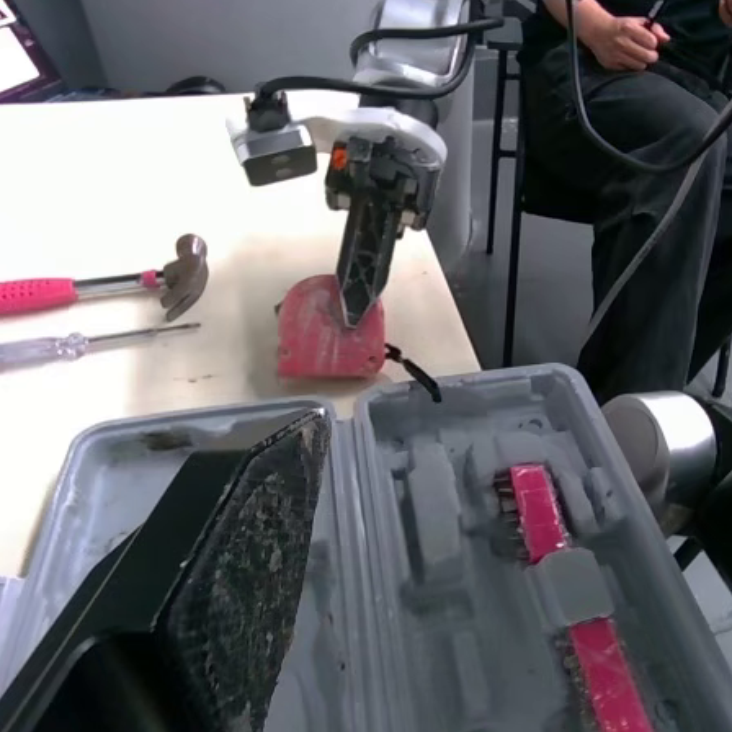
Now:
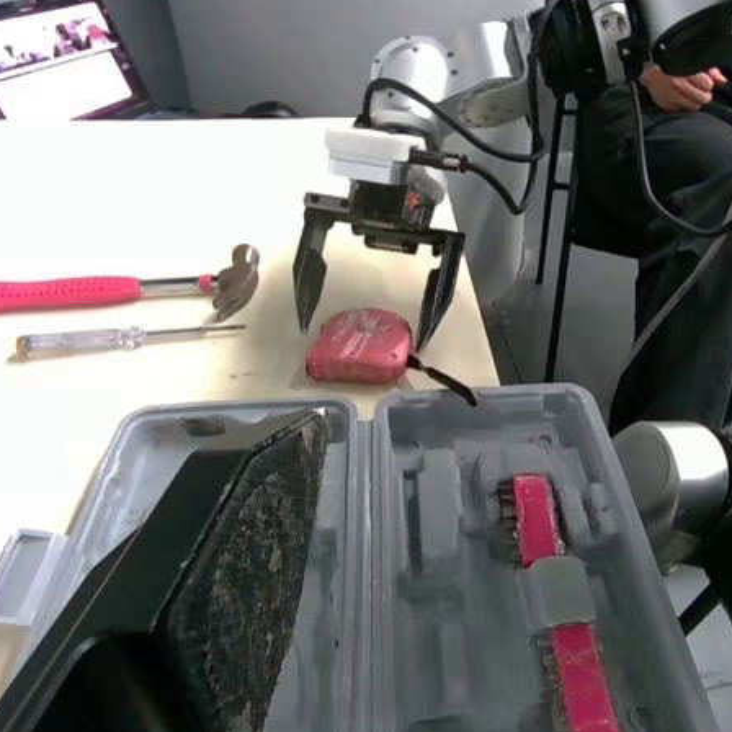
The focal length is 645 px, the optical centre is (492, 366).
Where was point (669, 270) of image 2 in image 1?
[625, 234]
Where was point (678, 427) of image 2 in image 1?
[661, 397]
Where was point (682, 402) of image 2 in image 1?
[645, 367]
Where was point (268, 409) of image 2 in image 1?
[237, 415]
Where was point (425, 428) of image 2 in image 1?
[410, 423]
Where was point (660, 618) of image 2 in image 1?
[680, 606]
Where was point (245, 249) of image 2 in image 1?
[191, 239]
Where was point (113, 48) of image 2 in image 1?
[12, 22]
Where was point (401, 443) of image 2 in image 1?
[386, 441]
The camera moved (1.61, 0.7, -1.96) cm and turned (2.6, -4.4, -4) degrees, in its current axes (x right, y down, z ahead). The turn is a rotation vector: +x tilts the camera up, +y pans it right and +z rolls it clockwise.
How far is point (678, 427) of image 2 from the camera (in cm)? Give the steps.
In image 1: (661, 397)
Lens distortion: small
Without the rotation = (661, 397) rotated by (-2.6, 4.4, 4) degrees = (712, 441)
Shift in x = 712 − 678 = 34 px
Pixels from centre = 712 − 492 = 220 px
Depth = (focal length × move right − pixels from centre × move ahead) ÷ shift = (645 × 1.61 − 220 × (-1.96)) ÷ 34 = (1038.45 − (-431.2)) ÷ 34 = 1469.65 ÷ 34 = 43.2 cm
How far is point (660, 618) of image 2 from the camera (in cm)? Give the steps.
In image 1: (680, 606)
Lens distortion: small
Without the rotation = (680, 606) rotated by (-2.6, 4.4, 4) degrees = (720, 661)
Shift in x = 720 − 660 = 60 px
Pixels from centre = 720 − 492 = 228 px
Depth = (focal length × move right − pixels from centre × move ahead) ÷ shift = (645 × 1.61 − 228 × (-1.96)) ÷ 60 = (1038.45 − (-446.88)) ÷ 60 = 1485.33 ÷ 60 = 24.8 cm
